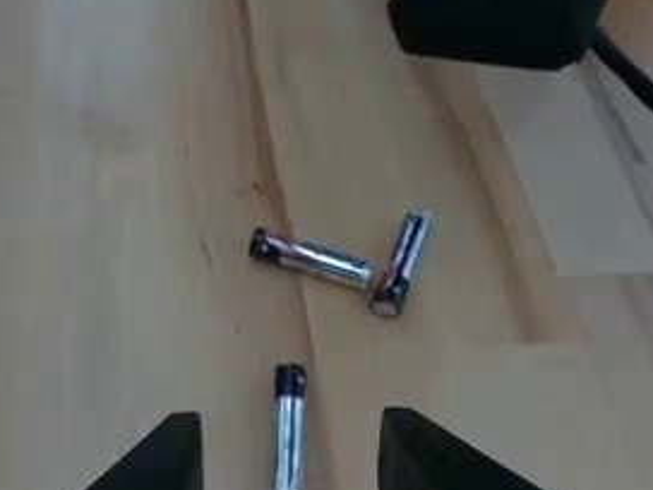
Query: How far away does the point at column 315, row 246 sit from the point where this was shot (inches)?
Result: The camera is 11.0 in from the point at column 315, row 246.
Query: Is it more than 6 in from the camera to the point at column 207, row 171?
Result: yes
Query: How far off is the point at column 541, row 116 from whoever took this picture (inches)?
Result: Depth: 13.6 in.
